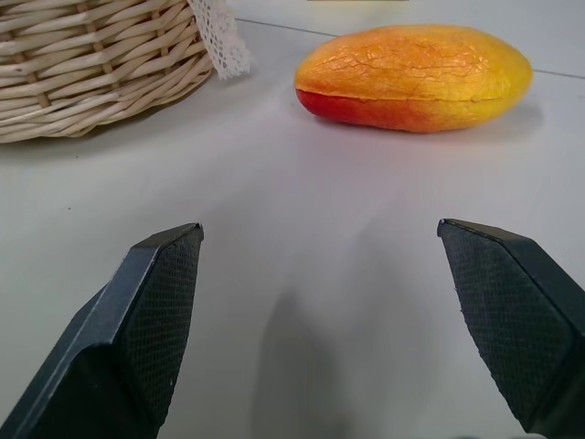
- At what distance from the camera does the spot at pixel 386,112 appear?
- 17.4 cm.
- At what distance from the camera does the spot at pixel 260,407 appear?
- 10.5 cm.
- At what distance from the camera does the spot at pixel 225,204 appear?
- 16.5 cm.
- At what distance from the camera does the spot at pixel 497,104 appear?
- 16.4 cm.
